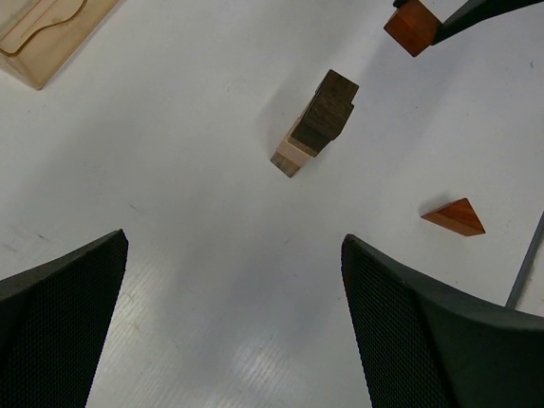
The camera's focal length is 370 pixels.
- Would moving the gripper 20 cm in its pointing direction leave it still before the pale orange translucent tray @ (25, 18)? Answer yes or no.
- yes
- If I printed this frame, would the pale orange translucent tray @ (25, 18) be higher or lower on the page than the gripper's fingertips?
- higher
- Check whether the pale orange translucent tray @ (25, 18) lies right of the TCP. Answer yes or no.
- no
